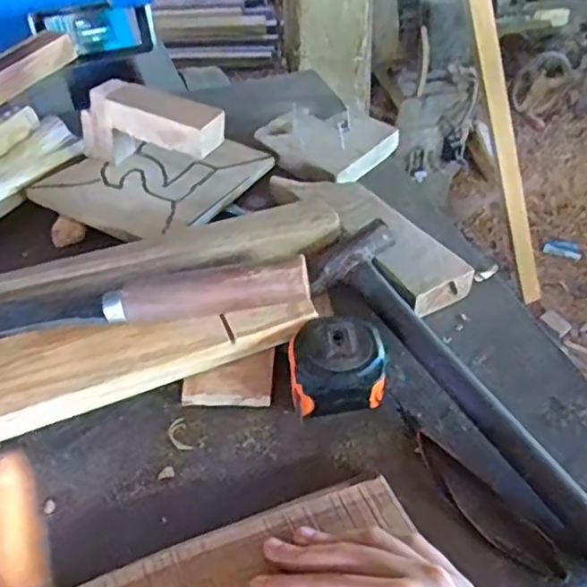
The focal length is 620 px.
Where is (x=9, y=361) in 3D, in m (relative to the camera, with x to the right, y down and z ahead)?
(-0.177, 0.042, 0.387)

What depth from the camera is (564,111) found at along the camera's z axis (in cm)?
207.3

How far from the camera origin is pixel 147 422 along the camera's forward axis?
412 mm

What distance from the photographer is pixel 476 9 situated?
1.14 m

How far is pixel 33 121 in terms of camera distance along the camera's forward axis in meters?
0.60

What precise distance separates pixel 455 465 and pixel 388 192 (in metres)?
0.30

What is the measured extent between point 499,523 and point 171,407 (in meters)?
0.22

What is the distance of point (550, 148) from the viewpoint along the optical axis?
192.0 cm

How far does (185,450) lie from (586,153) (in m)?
1.90

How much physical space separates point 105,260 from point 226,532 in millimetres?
226

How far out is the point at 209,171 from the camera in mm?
592

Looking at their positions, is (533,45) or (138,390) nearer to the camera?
(138,390)

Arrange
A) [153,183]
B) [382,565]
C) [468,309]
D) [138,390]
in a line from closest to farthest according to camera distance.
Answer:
1. [382,565]
2. [138,390]
3. [468,309]
4. [153,183]

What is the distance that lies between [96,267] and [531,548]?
0.34 m

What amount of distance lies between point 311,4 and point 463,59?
1.433 ft

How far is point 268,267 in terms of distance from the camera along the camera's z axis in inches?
15.32

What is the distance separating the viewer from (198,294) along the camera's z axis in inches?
15.35

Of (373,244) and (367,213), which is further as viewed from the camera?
(367,213)

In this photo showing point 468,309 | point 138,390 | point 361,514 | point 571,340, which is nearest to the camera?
point 361,514

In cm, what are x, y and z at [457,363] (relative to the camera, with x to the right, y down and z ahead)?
(10.7, 4.6, 40.6)

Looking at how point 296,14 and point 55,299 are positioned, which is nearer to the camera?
point 55,299

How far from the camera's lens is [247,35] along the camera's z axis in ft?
8.78

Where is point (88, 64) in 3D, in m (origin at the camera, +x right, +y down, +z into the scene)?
(-0.271, -0.302, 0.819)
